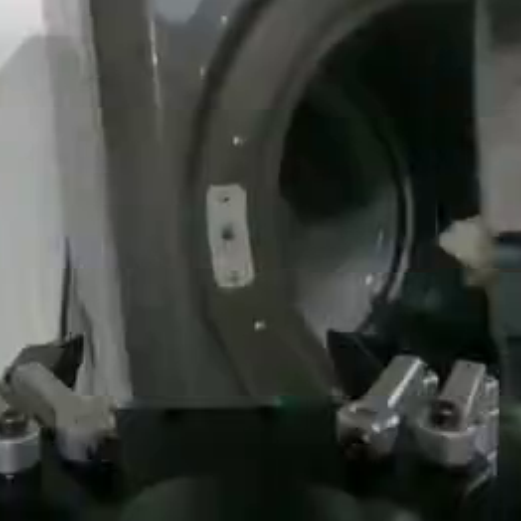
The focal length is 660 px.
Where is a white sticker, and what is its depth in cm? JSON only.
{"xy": [227, 197], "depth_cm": 54.9}
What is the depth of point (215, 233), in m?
0.544
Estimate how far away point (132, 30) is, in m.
0.539
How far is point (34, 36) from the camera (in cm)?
131.1
